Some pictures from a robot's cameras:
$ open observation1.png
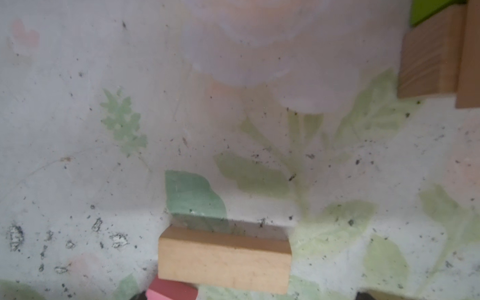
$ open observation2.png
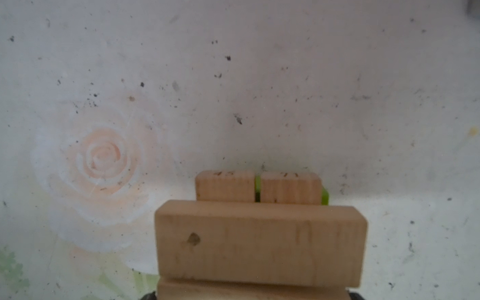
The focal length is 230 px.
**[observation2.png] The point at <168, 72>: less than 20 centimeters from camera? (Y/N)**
Y

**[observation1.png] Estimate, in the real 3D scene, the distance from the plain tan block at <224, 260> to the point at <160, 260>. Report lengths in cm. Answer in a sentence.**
Measured in 3D, the distance from the plain tan block at <224, 260> to the point at <160, 260> is 3.6 centimeters.

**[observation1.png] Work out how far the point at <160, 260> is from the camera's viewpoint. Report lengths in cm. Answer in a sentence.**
The distance from the camera to the point at <160, 260> is 12.7 centimeters.

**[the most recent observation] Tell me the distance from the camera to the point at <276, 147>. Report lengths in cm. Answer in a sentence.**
The point at <276, 147> appears at a camera distance of 13.3 centimeters.

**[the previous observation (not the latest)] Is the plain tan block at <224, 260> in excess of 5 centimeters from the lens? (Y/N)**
Y

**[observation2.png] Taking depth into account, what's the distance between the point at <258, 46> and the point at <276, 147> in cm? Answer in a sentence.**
The point at <276, 147> lies at a distance from the point at <258, 46> of about 5.2 centimeters.

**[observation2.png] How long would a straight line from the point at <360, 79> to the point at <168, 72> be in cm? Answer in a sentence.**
The point at <360, 79> and the point at <168, 72> sit about 10.6 centimeters from each other.

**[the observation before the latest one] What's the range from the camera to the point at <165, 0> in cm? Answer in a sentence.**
The point at <165, 0> sits 12.7 centimeters from the camera.

